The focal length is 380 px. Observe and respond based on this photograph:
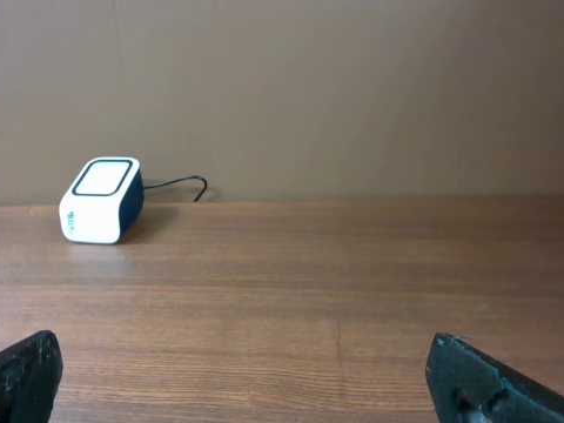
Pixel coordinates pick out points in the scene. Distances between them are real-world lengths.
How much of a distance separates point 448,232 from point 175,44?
465 millimetres

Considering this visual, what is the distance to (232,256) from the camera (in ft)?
1.574

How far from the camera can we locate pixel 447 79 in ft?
1.884

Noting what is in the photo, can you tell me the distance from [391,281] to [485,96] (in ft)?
1.109

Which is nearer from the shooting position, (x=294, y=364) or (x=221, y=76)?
(x=294, y=364)

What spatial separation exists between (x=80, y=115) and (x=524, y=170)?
2.336ft

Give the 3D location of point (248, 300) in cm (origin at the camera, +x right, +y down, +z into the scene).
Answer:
(-3.6, 9.4, 40.5)

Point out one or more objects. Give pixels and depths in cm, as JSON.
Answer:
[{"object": "scanner", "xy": [102, 200], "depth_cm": 48.9}]

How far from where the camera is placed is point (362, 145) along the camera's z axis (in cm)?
61.4

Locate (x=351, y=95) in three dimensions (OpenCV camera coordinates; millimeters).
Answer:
(102, -172, 579)

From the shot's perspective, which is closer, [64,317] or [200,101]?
[64,317]

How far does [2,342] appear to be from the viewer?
0.339m

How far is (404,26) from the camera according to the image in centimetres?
54.1

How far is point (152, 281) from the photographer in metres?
0.431

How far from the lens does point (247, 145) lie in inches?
23.94

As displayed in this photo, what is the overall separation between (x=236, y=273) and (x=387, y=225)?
0.781 feet

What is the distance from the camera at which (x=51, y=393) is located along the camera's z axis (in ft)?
0.280

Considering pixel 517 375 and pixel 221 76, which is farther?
pixel 221 76
